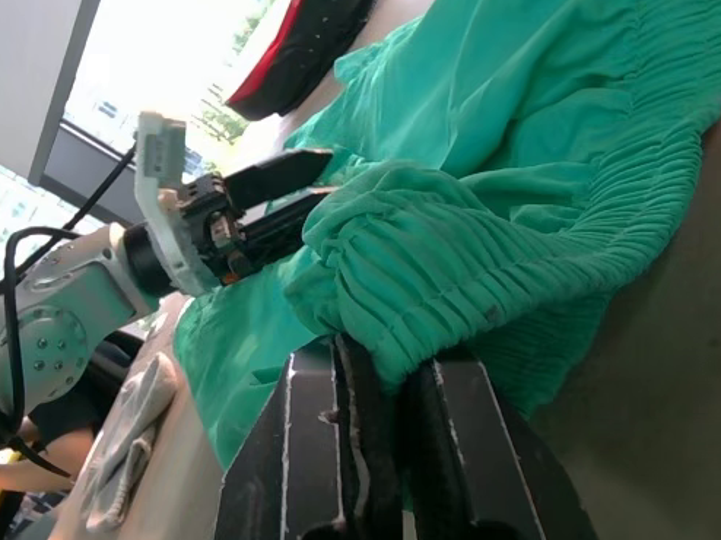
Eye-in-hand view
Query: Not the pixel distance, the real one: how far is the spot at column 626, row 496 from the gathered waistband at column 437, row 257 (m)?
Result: 0.064 m.
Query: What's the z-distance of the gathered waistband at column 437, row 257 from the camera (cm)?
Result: 8.7 cm.
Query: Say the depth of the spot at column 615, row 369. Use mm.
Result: 122 mm.
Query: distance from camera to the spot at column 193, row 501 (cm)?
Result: 29.7 cm.
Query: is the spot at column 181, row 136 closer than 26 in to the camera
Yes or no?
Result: Yes.
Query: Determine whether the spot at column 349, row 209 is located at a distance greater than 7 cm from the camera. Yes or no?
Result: Yes.
